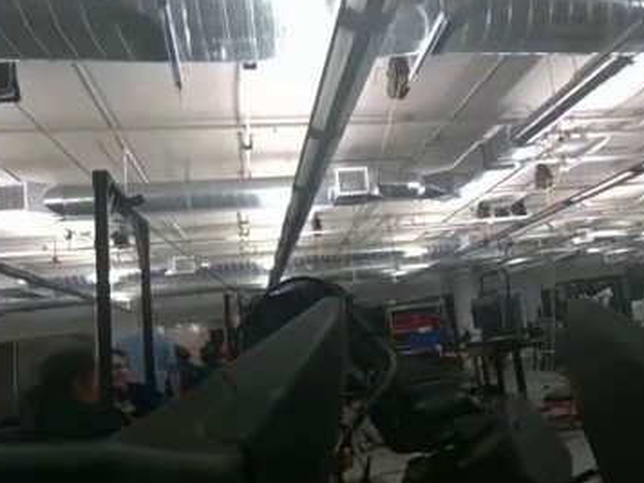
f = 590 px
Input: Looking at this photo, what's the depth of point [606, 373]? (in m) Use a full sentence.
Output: Point [606, 373] has a depth from the camera of 0.086 m.
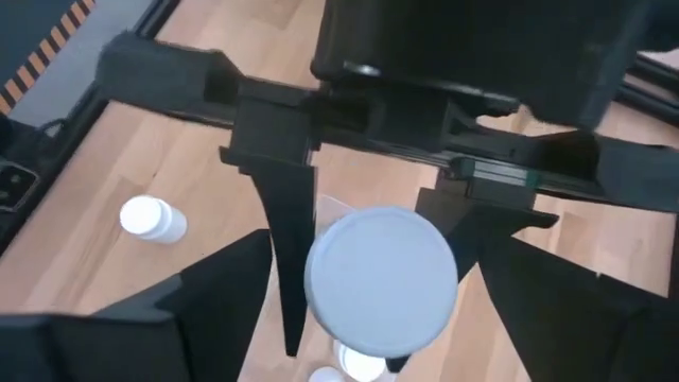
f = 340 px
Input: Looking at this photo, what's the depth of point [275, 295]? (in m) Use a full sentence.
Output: Point [275, 295] has a depth from the camera of 0.370 m.
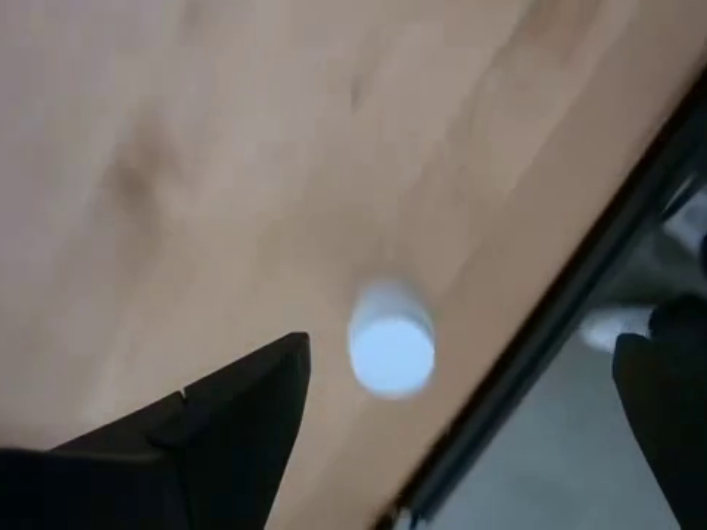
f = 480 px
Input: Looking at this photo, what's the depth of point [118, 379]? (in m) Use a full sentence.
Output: Point [118, 379] has a depth from the camera of 0.286 m.
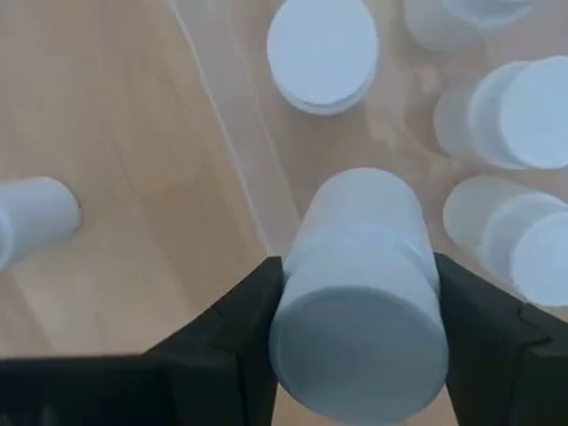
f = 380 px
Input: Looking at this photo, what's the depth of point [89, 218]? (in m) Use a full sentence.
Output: Point [89, 218] has a depth from the camera of 0.229 m.
